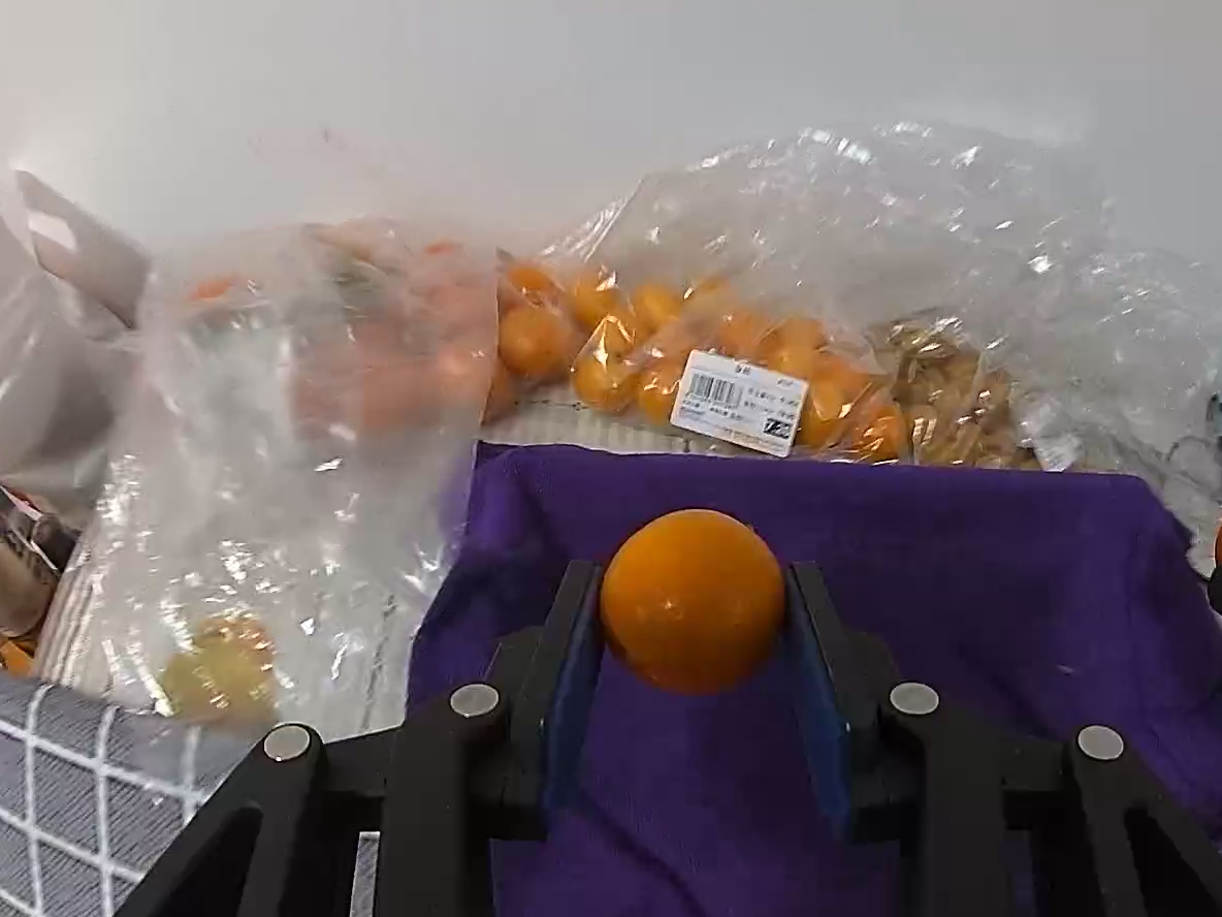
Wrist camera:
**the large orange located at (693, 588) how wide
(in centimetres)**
3.2

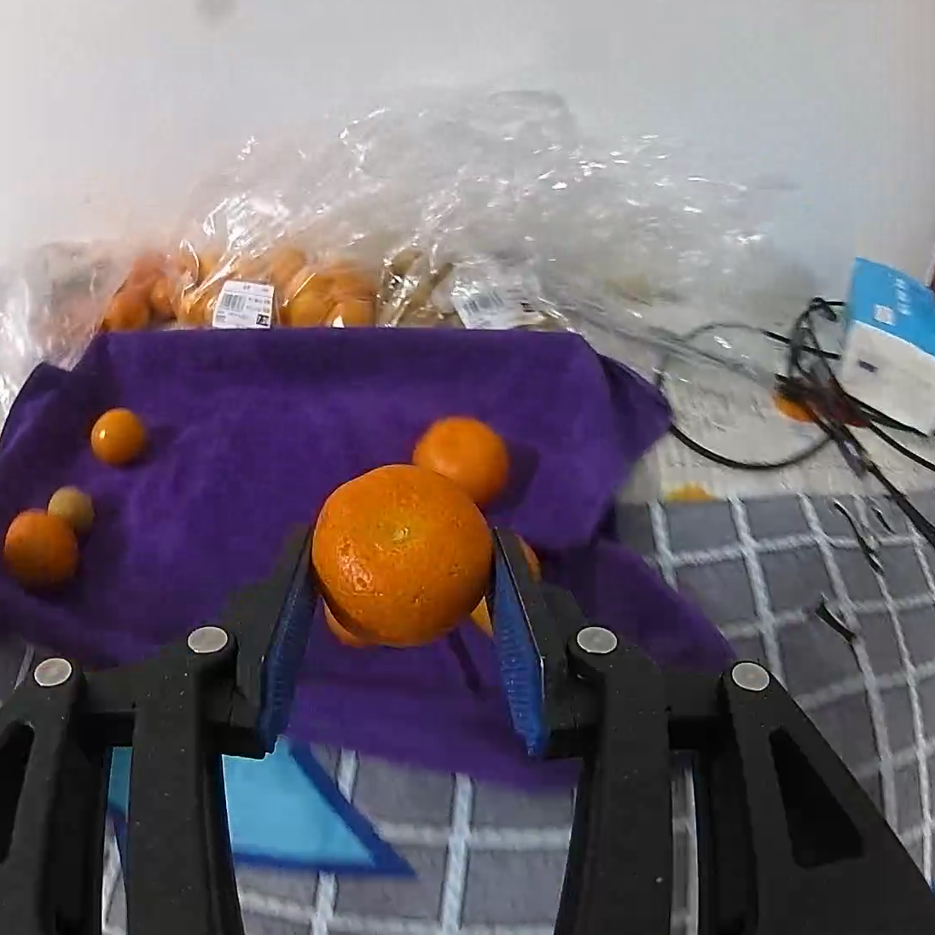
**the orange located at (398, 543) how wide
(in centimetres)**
3.6

